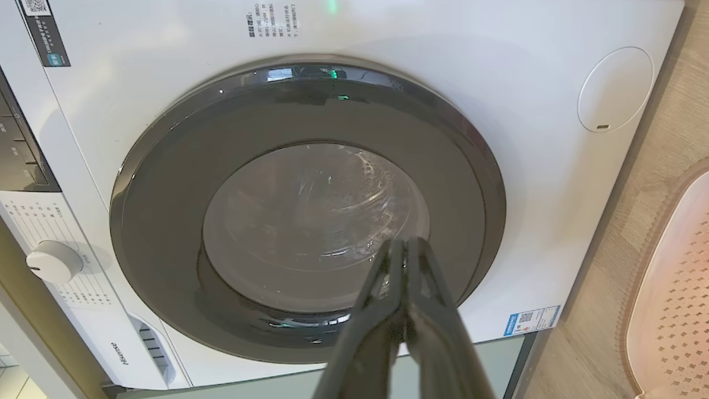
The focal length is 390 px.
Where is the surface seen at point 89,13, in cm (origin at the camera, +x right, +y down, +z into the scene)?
(-25.1, -17.7, 38.5)

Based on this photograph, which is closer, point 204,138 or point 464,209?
point 204,138

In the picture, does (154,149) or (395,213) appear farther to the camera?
(395,213)

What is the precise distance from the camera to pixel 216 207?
1.644 ft

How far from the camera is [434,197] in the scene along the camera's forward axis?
49.8cm

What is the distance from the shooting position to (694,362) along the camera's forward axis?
1.275 feet

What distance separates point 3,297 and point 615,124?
0.825 meters

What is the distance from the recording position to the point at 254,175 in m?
0.489

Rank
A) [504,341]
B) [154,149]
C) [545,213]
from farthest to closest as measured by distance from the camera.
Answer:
[504,341] → [545,213] → [154,149]

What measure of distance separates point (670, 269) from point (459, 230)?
0.800 feet

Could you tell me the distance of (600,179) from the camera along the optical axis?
54.0cm

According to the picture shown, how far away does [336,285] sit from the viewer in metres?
0.630

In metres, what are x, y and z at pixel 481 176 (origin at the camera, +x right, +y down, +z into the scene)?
(0.157, -0.028, 0.467)

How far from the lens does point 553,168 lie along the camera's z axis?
1.703 feet

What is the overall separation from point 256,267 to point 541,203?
428mm

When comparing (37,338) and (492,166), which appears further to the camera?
(37,338)

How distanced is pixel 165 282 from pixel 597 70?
23.89 inches

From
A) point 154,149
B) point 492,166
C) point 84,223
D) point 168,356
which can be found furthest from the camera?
point 168,356

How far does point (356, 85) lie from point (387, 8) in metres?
0.090

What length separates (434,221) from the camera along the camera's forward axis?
1.714 ft

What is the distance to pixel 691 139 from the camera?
443mm

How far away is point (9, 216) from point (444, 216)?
527mm

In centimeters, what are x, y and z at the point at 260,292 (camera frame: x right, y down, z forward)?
(-13.8, 13.7, 60.0)
